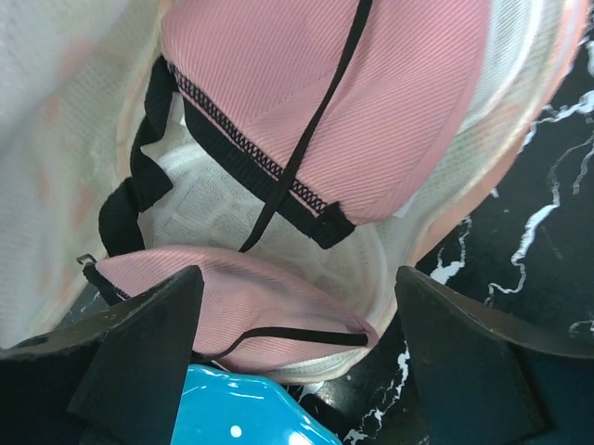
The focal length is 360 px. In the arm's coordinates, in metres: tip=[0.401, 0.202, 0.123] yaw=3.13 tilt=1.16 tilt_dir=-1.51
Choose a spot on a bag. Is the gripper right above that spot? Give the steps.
Bag: pixel (316, 139)
Spot straight below the gripper: (303, 280)
Gap right in the image ~ 0.012 m
Gap up in the image ~ 0.048 m
Image right, in the arm's axes = (cos(yaw), sin(yaw)) = (cos(3.13), sin(3.13)) = (-1.000, 0.012)
Image up, in the arm's axes = (-sin(yaw), cos(yaw)) = (-0.012, -1.000)
Move = gap right * image right + gap up * image up = 0.012 * (-1.000, 0.012) + 0.048 * (-0.012, -1.000) = (-0.013, -0.048) m
Target = tip + move = (0.401, 0.202) + (-0.013, -0.048) = (0.388, 0.154) m
Distance to move = sqrt((-0.013)**2 + (-0.048)**2) = 0.050 m
Lined up (within 0.02 m)? 0.050 >= 0.02, so no
